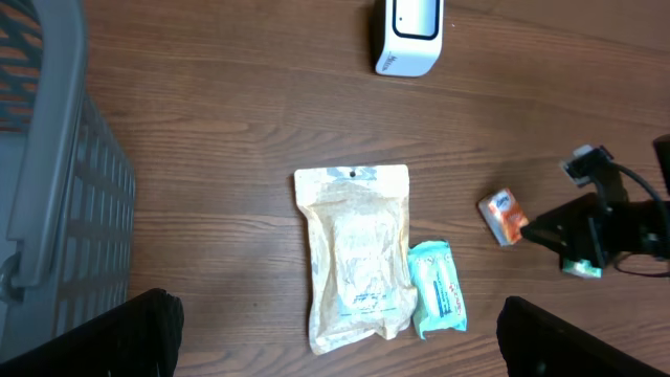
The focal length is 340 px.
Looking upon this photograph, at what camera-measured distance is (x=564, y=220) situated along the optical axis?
0.406 metres

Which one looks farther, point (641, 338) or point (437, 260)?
point (641, 338)

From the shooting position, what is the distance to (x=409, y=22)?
46.8cm

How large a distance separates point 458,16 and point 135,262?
61.8 centimetres

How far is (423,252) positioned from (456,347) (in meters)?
0.145

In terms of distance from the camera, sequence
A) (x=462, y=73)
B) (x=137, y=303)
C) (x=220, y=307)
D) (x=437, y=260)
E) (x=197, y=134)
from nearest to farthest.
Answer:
(x=137, y=303) → (x=220, y=307) → (x=197, y=134) → (x=437, y=260) → (x=462, y=73)

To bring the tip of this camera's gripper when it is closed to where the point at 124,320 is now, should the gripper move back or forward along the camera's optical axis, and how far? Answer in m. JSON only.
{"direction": "back", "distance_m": 0.020}

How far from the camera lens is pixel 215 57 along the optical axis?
0.460 m

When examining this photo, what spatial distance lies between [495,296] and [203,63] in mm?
536

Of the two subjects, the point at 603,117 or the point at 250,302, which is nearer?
the point at 250,302

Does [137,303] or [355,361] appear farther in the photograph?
[355,361]

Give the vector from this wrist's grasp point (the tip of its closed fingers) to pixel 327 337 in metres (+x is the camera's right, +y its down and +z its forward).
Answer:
(-0.010, 0.148, 0.320)

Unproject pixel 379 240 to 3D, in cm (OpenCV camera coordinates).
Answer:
(5.6, 6.6, 44.2)

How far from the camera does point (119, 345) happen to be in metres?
0.074

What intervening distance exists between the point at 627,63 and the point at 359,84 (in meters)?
0.588

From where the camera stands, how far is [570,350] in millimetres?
68

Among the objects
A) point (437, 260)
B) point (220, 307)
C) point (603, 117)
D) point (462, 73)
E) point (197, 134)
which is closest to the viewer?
point (220, 307)

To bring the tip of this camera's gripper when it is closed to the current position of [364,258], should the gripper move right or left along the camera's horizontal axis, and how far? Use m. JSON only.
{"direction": "right", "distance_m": 0.037}

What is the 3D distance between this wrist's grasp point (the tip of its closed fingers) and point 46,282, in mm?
133

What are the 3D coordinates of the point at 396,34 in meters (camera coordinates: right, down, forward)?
(0.082, -0.213, 0.465)

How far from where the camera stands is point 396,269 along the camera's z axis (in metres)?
0.441

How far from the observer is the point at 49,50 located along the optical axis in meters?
0.152

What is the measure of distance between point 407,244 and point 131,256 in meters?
0.339

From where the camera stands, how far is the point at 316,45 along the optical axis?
0.503 meters

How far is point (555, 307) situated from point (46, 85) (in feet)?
2.148

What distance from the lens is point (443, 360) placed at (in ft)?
1.542

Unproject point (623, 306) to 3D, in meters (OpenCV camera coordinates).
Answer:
(0.486, 0.198, 0.570)
